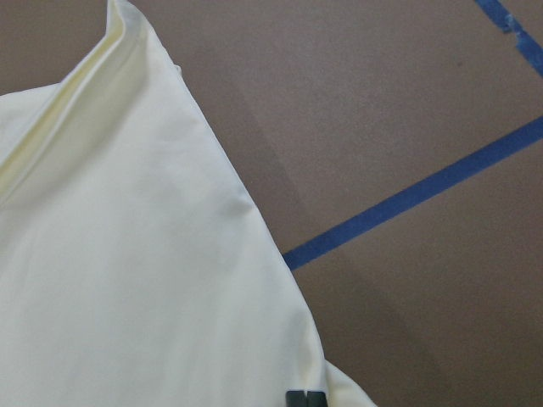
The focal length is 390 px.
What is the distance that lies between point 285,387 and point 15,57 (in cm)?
30.3

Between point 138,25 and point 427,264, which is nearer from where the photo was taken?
point 427,264

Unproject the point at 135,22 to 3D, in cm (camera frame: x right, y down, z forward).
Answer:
(-8.4, -11.0, 24.0)

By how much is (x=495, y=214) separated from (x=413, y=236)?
4.0 cm

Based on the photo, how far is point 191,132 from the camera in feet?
0.71

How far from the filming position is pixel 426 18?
227mm

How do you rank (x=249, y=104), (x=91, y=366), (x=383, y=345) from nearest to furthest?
(x=383, y=345), (x=91, y=366), (x=249, y=104)

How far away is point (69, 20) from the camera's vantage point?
0.29 metres

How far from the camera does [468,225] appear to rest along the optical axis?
0.631 ft

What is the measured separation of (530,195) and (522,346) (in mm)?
71

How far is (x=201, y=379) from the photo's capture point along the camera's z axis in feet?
0.62

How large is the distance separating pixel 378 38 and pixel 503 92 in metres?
0.07

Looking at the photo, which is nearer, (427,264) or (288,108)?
(427,264)

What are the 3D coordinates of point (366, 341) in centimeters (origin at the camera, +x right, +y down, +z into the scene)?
(4.5, 6.7, 18.9)

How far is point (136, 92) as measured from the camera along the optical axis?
0.23 m

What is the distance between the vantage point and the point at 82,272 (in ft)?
0.73

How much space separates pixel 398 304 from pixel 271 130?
118 millimetres

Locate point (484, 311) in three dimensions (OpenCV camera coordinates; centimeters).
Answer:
(9.8, 5.1, 18.1)

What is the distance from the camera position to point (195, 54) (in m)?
0.26

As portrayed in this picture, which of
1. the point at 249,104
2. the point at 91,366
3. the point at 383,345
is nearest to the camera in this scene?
the point at 383,345

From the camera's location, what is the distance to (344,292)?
0.20 meters

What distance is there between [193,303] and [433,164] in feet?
0.47
